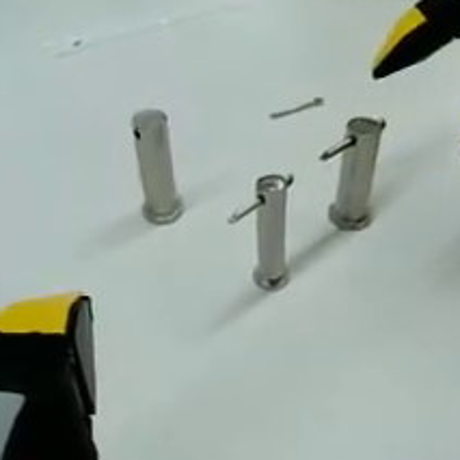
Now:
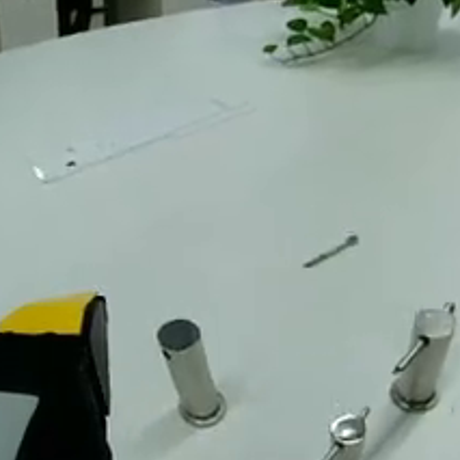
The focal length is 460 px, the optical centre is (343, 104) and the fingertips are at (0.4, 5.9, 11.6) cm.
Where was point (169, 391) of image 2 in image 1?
[138, 197]
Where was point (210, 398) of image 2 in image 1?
[171, 197]
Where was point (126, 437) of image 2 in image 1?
[98, 229]
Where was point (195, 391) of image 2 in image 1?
[159, 188]
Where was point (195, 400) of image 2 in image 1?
[158, 197]
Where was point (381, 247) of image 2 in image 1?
[343, 108]
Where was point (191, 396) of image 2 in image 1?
[154, 192]
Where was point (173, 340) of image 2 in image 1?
[144, 121]
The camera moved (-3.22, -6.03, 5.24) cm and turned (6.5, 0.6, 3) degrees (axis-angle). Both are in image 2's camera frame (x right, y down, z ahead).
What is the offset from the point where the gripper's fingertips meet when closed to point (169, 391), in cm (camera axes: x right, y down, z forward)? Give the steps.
Match in image 1: (138, 197)
Lens distortion: too large to triangulate
Estimated depth ~ 19.8 cm
Right of the camera ~ -9.3 cm
Down from the camera ~ 15.4 cm
From the fingertips = (right, down, depth) - fingertips = (-9.3, 15.4, 19.8) - (0.4, 5.9, 11.6) = (-9.7, 9.5, 8.2) cm
Is that point where the fingertips would close? no
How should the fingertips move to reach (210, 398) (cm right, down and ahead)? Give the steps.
Match in image 1: (171, 197)
Lens distortion: too large to triangulate
Estimated depth ~ 18.3 cm
Right of the camera ~ -6.4 cm
Down from the camera ~ 14.3 cm
From the fingertips = (right, down, depth) - fingertips = (-6.4, 14.3, 18.3) - (0.4, 5.9, 11.6) = (-6.8, 8.4, 6.7) cm
Is that point where the fingertips would close? no
